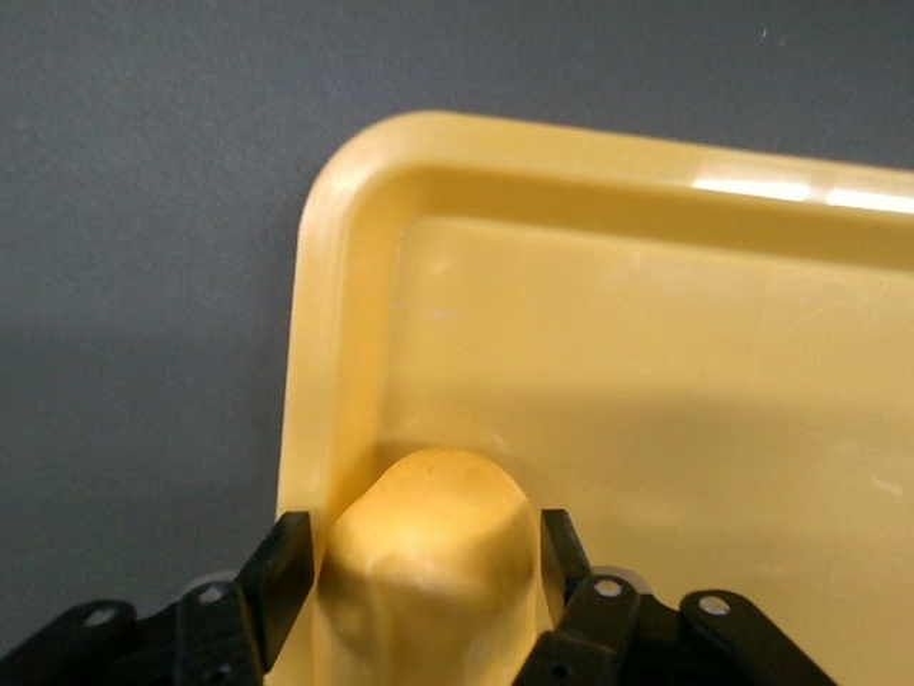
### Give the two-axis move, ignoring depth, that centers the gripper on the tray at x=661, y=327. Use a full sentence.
In the wrist camera view, aligning the jaws with the tray takes a move of 0.077 m to the right and 0.067 m up.

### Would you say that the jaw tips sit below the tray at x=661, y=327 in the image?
Yes.

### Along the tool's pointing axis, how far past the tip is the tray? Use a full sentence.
The approach depth from the fingertips to the tray is about 0.025 m.

